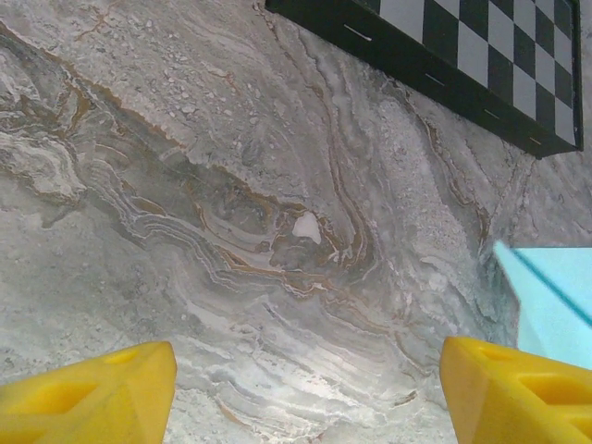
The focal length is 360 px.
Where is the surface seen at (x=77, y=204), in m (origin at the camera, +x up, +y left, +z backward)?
(0.008, 0.099, -0.160)

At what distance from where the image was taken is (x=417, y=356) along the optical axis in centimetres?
27.3

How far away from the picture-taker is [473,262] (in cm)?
32.3

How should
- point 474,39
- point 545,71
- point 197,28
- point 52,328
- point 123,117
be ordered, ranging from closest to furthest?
point 52,328 → point 123,117 → point 197,28 → point 474,39 → point 545,71

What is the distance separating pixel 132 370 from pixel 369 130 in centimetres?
23.0

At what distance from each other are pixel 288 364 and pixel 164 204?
115mm

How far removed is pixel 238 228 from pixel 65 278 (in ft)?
0.276

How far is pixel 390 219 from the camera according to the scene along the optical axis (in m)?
0.269

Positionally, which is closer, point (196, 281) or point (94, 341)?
point (94, 341)

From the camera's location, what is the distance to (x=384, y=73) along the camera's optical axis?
0.278 m

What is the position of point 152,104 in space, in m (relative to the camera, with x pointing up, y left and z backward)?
(0.059, 0.075, -0.181)

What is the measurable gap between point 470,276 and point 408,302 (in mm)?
84

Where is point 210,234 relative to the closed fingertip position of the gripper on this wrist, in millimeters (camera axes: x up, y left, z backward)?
(29, 49, -100)

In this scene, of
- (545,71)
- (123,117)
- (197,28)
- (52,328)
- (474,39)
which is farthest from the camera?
(545,71)

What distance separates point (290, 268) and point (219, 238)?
0.158 feet

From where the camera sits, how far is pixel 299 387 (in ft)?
0.704

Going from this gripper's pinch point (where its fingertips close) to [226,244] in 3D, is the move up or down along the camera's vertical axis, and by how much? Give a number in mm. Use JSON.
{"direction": "up", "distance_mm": 23}

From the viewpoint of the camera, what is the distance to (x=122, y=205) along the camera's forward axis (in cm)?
17.0

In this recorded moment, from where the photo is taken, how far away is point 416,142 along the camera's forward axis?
0.961ft

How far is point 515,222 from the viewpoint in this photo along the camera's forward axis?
370 millimetres

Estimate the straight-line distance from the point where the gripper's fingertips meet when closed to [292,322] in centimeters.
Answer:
12.5

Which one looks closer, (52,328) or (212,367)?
(52,328)

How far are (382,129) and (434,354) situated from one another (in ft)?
0.591

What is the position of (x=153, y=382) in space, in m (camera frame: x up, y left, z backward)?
(-0.036, 0.033, -0.081)

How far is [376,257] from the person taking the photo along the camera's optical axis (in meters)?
0.258

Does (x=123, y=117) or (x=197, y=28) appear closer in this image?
(x=123, y=117)

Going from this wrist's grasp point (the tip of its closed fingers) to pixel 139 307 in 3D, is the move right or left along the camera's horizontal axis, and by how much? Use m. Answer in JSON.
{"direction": "left", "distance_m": 0.077}
